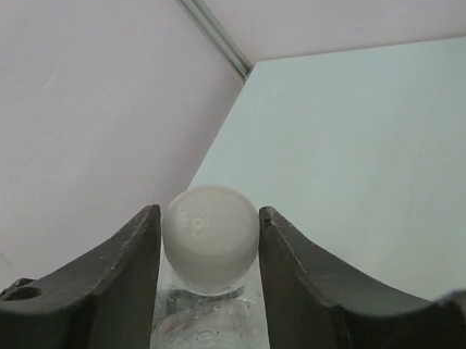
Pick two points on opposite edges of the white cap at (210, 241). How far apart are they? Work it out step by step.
Physical size: about 3.6 cm
Opposite edges: (210, 185), (210, 295)
Size in pixels = 295 - 185 = 110 px
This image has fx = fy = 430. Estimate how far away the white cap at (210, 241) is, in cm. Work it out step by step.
Distance from the camera = focal length * physical size / size in pixels = 430 * 3.6 / 110 = 14.1 cm
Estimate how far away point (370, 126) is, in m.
0.674
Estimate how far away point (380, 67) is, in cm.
73.0
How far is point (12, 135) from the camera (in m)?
0.682
